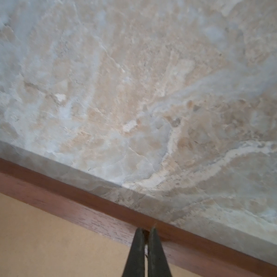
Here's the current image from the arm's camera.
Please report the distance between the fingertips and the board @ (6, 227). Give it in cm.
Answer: I estimate 12.2 cm.
